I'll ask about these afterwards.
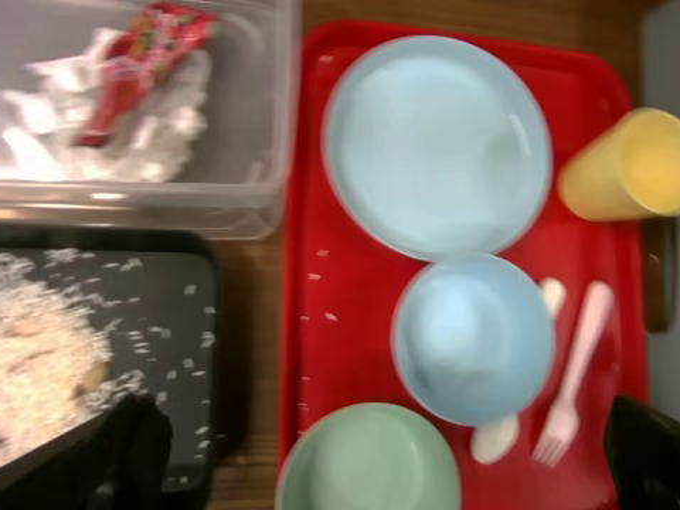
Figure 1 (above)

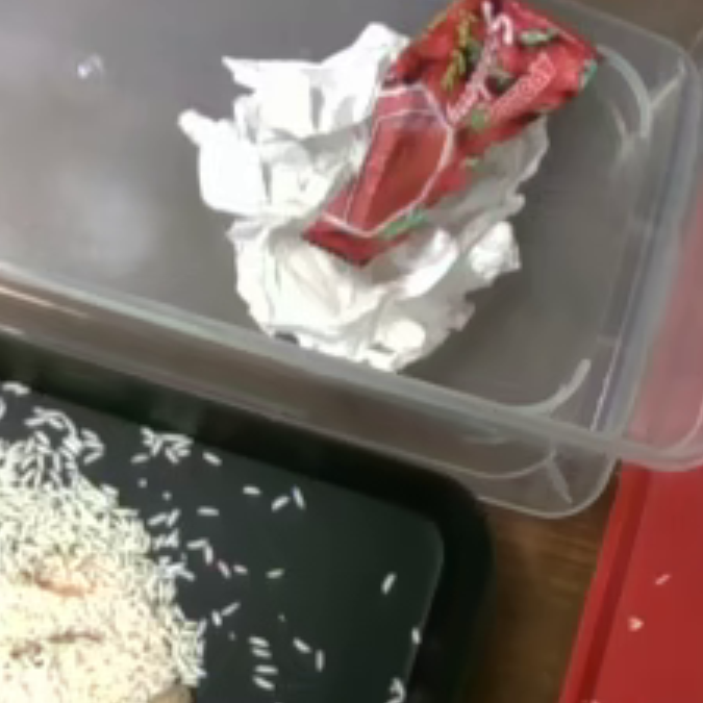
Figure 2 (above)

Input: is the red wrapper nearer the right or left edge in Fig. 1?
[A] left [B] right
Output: A
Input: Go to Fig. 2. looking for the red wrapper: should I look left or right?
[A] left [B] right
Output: B
